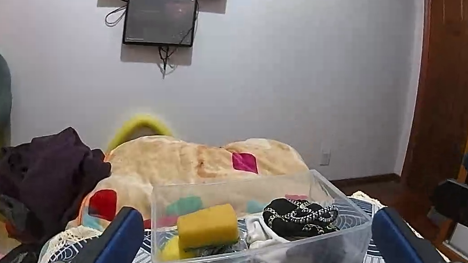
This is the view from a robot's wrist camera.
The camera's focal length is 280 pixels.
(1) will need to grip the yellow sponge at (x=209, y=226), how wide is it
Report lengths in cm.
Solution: 4.1
